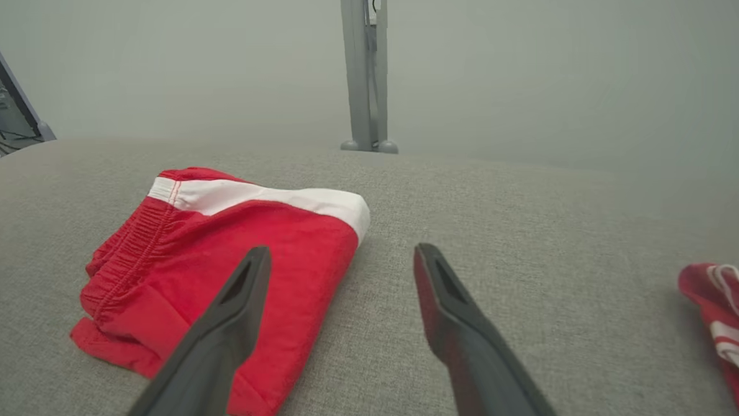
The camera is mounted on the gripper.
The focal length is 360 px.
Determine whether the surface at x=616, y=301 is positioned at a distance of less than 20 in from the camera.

yes

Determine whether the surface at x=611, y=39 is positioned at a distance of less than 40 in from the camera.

yes

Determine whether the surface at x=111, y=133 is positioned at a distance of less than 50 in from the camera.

yes

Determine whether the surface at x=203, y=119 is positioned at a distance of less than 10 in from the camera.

no

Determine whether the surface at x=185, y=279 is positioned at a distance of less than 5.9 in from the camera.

no

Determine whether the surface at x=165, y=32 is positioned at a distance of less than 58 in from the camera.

yes

